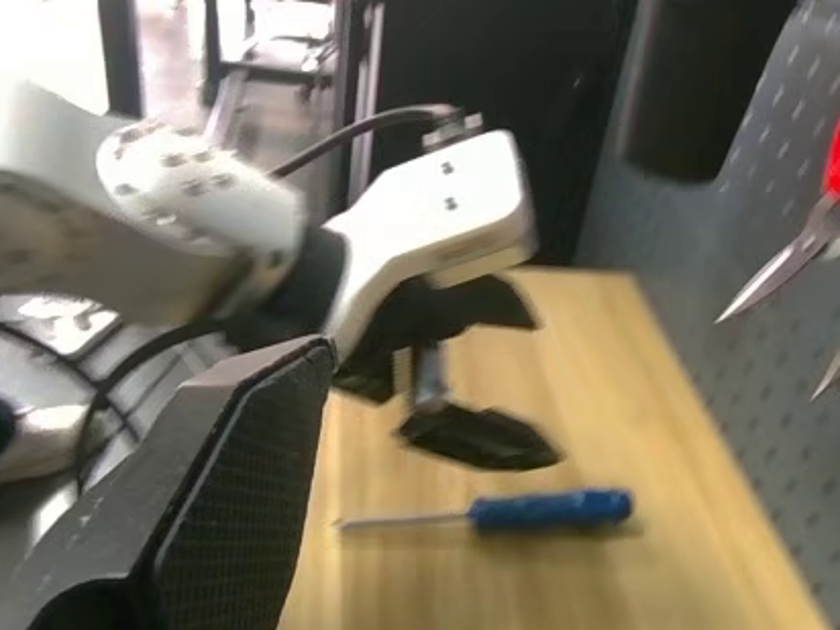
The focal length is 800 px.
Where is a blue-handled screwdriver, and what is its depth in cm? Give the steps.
Position in the image: (590, 504)
Edge pixels: (343, 521), (632, 505)
Span in the image = sqrt((632 - 343)^2 + (521 - 505)^2) = 289 px
True span ≈ 14.7 cm
Depth = focal length * true span / span in the image = 800 * 14.7 / 289 = 40.7 cm
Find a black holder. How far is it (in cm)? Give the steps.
Position in the image: (706, 29)
Edge pixels: (630, 41), (757, 79)
Span in the image = sqrt((757 - 630)^2 + (79 - 41)^2) = 133 px
True span ≈ 6.6 cm
Depth = focal length * true span / span in the image = 800 * 6.6 / 133 = 39.7 cm
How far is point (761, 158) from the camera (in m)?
0.453
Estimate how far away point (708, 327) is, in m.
0.512
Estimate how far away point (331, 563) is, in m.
0.367
